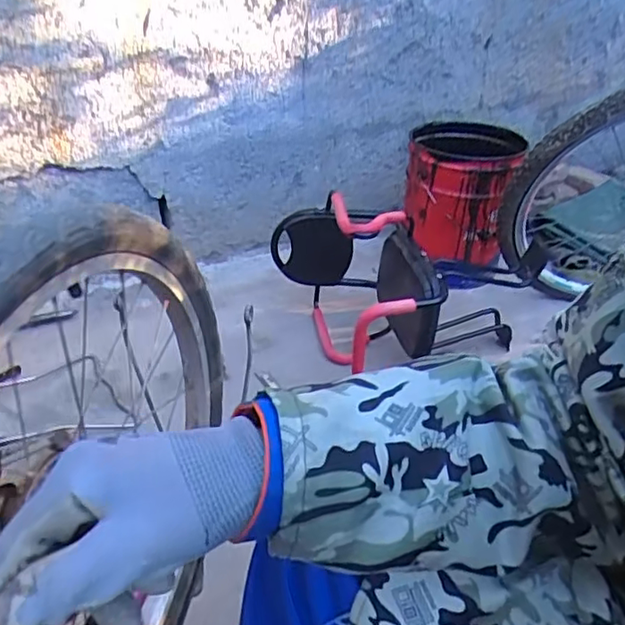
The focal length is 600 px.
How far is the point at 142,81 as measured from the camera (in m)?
1.314

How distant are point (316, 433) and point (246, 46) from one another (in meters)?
1.338

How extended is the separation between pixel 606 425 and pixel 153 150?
4.225ft

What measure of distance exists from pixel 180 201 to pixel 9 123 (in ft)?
1.347

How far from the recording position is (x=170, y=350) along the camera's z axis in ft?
1.970

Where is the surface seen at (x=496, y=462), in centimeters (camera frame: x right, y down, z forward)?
(10.6, 8.6, 34.7)

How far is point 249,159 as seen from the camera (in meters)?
1.533

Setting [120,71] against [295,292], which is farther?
[295,292]

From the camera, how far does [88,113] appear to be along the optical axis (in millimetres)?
1300

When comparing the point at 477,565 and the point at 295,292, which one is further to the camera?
the point at 295,292

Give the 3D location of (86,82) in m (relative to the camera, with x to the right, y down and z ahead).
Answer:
(-0.475, -0.483, 1.269)

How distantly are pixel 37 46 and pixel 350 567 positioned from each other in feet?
4.000

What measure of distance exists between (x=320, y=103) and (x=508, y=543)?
138.9cm

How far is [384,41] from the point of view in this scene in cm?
157.0

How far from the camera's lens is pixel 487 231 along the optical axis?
1474 mm

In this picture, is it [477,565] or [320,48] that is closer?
[477,565]

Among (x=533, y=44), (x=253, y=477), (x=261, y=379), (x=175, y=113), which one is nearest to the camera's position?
(x=253, y=477)

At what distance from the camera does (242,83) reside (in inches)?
56.21

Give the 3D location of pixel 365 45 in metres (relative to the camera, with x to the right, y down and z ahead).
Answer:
(0.136, -0.684, 1.544)

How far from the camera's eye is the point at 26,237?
13.91 inches

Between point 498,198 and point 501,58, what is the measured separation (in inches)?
23.69

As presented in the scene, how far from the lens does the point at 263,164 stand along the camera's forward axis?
1.556 metres

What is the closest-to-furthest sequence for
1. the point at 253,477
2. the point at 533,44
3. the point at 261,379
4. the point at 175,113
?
the point at 253,477, the point at 261,379, the point at 175,113, the point at 533,44
